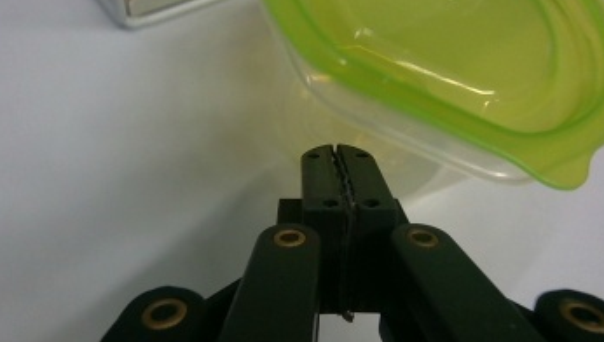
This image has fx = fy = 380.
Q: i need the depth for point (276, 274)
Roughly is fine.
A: about 0.06 meters
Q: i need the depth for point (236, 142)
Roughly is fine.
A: about 0.14 meters
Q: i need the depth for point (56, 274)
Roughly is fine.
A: about 0.10 meters
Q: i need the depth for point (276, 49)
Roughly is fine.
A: about 0.16 meters
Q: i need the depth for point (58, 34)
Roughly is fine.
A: about 0.14 meters
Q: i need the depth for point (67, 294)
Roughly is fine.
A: about 0.10 meters
